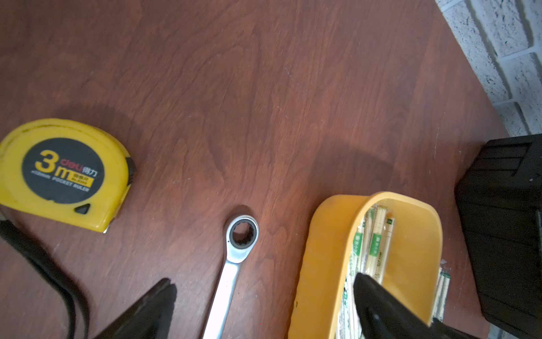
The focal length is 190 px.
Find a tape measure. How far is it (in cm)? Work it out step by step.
Location: (68, 168)
Endpoints: (51, 218), (77, 122)
Apparent size = √((77 - 51)² + (218 - 122)²) = 99 px
Actual size ≈ 5.2 cm
Distance from the camera = focal length · actual size / apparent size = 190 · 5.2 / 99 = 10.0 cm
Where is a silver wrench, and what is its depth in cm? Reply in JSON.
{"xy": [238, 249], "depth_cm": 16.8}
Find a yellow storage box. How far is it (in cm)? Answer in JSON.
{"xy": [411, 274], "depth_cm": 24.8}
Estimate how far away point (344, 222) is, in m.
0.168
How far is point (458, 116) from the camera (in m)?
0.365
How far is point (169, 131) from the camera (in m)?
0.150
